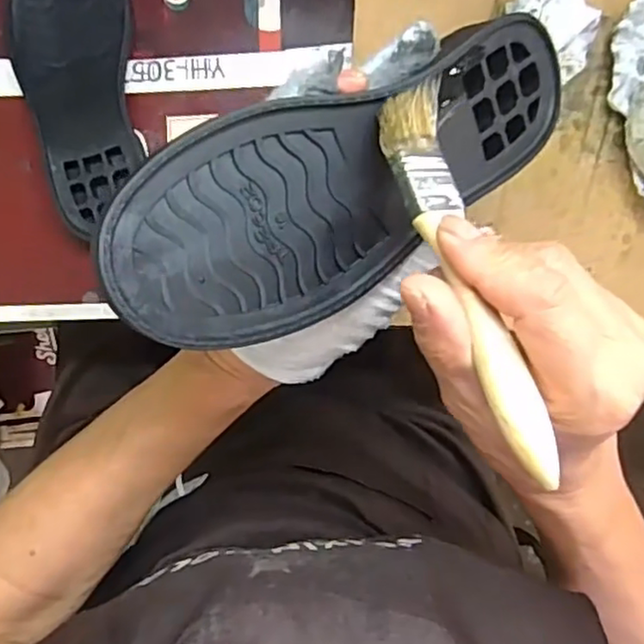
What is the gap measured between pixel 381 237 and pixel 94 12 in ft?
0.97

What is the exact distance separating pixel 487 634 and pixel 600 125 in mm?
322

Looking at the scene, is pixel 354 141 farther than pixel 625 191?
No

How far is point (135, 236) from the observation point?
204mm

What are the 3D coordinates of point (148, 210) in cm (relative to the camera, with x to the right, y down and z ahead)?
(-5.4, -3.5, 20.7)

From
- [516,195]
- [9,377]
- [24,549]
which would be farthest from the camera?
[9,377]

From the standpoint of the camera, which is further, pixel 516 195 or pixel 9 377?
pixel 9 377

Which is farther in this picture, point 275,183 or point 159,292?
point 275,183

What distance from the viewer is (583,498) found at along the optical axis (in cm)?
27.3

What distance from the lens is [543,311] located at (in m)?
0.20

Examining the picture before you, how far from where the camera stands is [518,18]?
10.69 inches

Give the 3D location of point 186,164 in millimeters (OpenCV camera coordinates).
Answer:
(-44, -51, 213)

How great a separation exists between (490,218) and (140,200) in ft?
0.88

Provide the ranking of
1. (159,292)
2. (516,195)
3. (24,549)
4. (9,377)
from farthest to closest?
(9,377) > (516,195) > (24,549) > (159,292)

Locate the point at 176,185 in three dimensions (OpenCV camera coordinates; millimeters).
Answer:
(-47, -44, 213)

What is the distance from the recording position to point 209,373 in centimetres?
30.4

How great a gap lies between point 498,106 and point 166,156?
0.475 feet

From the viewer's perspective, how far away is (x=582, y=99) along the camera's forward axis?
0.42 metres

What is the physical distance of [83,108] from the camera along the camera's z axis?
16.66 inches

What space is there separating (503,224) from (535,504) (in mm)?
199

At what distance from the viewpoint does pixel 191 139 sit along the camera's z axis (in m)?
0.21

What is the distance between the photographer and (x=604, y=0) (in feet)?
1.38

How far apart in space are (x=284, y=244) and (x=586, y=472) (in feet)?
0.50
